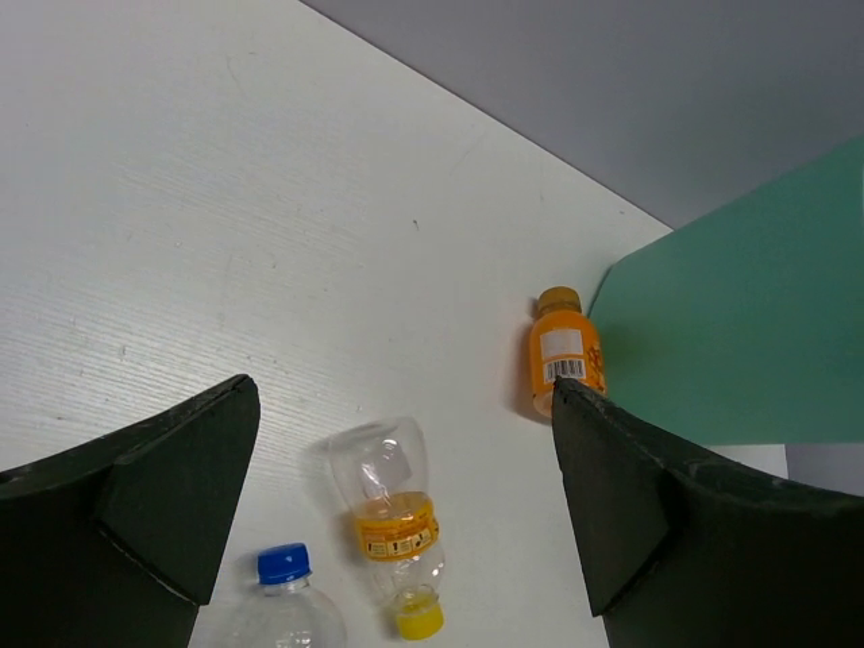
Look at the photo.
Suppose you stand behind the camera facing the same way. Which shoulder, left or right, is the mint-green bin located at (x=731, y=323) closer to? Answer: right
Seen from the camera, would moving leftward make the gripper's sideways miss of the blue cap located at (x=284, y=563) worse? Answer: no
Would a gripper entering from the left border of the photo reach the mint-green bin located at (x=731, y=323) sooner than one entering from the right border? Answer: no
